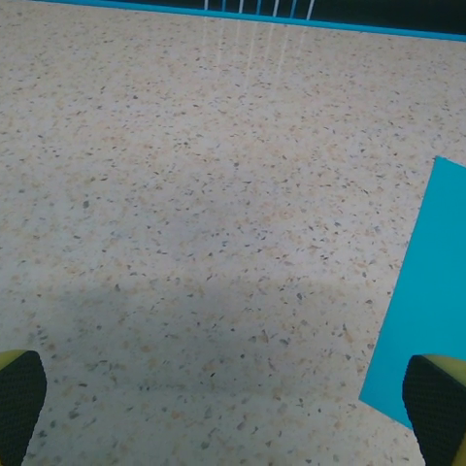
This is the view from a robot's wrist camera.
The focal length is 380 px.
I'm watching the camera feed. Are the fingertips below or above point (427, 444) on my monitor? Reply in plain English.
The fingertips appear above point (427, 444) in the shot.

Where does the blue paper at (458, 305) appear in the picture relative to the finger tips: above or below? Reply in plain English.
The blue paper at (458, 305) appears above the finger tips in the picture.

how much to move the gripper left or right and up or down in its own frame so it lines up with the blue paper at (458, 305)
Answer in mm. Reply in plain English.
Move 123 millimetres to the right and 51 millimetres down.

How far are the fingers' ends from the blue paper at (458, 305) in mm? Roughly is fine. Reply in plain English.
Something like 163 millimetres.

